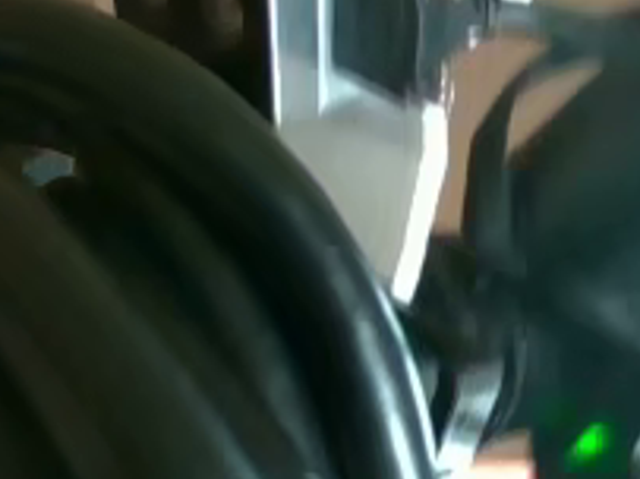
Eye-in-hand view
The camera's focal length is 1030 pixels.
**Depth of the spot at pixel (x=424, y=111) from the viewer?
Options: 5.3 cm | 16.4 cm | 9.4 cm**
16.4 cm

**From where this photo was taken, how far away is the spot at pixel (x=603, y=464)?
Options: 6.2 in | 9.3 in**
9.3 in

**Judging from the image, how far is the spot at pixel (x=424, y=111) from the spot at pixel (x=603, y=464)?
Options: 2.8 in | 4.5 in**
4.5 in

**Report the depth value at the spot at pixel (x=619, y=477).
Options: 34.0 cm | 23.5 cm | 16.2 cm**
23.5 cm

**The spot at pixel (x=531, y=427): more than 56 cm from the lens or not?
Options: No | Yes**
No

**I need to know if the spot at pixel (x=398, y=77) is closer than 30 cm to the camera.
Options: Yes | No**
Yes

